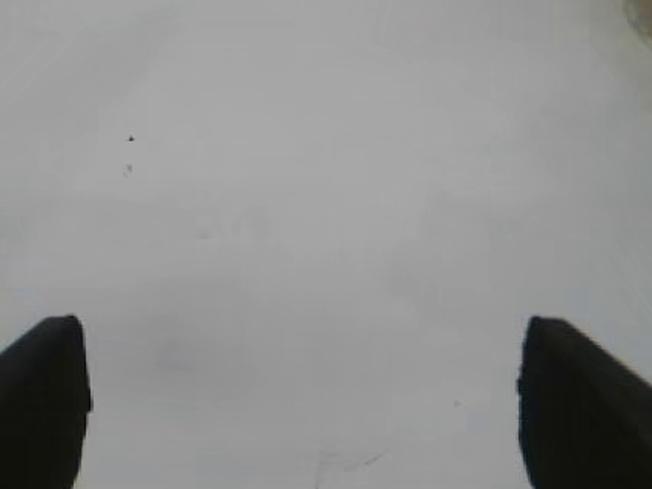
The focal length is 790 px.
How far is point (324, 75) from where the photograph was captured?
18.11 inches

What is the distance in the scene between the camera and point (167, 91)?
17.96 inches

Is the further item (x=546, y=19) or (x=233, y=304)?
(x=546, y=19)

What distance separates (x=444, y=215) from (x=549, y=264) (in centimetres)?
5.6

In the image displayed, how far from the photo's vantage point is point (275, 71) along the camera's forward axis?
0.463m

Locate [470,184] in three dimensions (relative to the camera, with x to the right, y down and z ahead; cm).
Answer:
(7.5, -3.1, 41.5)

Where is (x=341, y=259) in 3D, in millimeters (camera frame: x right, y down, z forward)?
(8, 7, 394)

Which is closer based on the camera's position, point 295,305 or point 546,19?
point 295,305

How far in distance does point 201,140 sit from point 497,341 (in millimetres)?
191

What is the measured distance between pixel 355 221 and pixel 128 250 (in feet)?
0.381

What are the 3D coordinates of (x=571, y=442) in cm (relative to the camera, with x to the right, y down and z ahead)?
(3.2, 2.6, 10.6)

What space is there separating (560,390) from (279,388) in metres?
0.262

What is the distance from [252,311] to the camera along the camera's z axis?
381 millimetres

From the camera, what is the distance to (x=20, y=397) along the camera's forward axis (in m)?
0.098

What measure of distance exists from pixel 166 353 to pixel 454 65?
234 millimetres

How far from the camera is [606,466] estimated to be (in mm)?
97

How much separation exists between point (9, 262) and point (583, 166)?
29.9 cm

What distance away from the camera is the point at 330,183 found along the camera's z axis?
41.8cm

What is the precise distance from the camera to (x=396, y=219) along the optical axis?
40.5cm

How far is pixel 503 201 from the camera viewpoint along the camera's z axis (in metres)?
0.409

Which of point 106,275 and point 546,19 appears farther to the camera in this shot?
point 546,19
